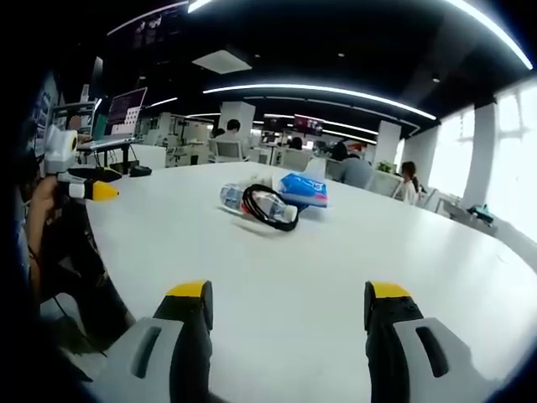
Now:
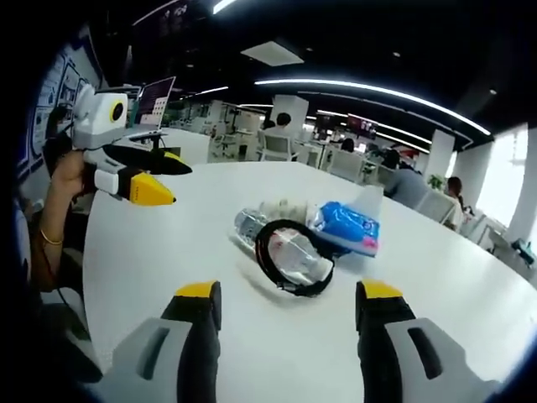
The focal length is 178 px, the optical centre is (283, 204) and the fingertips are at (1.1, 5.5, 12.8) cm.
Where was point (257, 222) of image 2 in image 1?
[238, 190]
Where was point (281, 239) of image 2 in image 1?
[259, 196]
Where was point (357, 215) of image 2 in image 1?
[309, 180]
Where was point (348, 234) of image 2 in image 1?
[304, 192]
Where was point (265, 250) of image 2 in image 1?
[250, 200]
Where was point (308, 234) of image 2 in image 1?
[276, 194]
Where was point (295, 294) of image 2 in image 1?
[275, 227]
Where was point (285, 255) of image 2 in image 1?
[264, 204]
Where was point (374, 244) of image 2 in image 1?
[324, 197]
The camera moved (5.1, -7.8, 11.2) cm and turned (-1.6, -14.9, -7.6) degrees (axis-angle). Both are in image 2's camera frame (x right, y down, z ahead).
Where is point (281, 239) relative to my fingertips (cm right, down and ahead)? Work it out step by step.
Match in image 1: (259, 196)
Lens distortion: small
Corrected for the turn = (259, 196) rotated by (1.6, 14.9, 7.6) degrees = (307, 191)
Shift in y = 191 - 239 = -48 px
Pixels from centre = 191 - 204 = -13 px
Depth = (focal length * move down - pixels from centre * move ahead) / shift = (178 * (-7.8) - (-13) * 11.2) / (-48) = (-1388.4 - (-145.6)) / (-48) = -1242.8 / (-48) = 25.9 cm
Right of the camera = (x - centre x) * depth / focal length = (281 - 283) * 25.9 / 178 = -0.3 cm
Down from the camera = (y - centre y) * depth / focal length = (239 - 204) * 25.9 / 178 = 5.1 cm
Offset = (right, down, depth) - fingertips = (-0.3, 5.1, 25.9) - (1.1, 5.5, 12.8) = (-1.4, -0.4, 13.1) cm
Between the fingers? no
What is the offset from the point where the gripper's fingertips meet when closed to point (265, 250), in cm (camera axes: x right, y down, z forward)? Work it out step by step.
Match in image 1: (250, 200)
Lens distortion: small
Corrected for the turn = (250, 200) rotated by (1.6, 14.9, 7.6) degrees = (298, 194)
Shift in y = 194 - 250 = -56 px
Pixels from centre = 194 - 204 = -10 px
Depth = (focal length * move down - pixels from centre * move ahead) / shift = (178 * (-7.8) - (-10) * 11.2) / (-56) = (-1388.4 - (-112)) / (-56) = -1276.4 / (-56) = 22.8 cm
Right of the camera = (x - centre x) * depth / focal length = (265 - 283) * 22.8 / 178 = -2.3 cm
Down from the camera = (y - centre y) * depth / focal length = (250 - 204) * 22.8 / 178 = 5.9 cm
Offset = (right, down, depth) - fingertips = (-2.3, 5.9, 22.8) - (1.1, 5.5, 12.8) = (-3.4, 0.4, 10.0) cm
Between the fingers? no
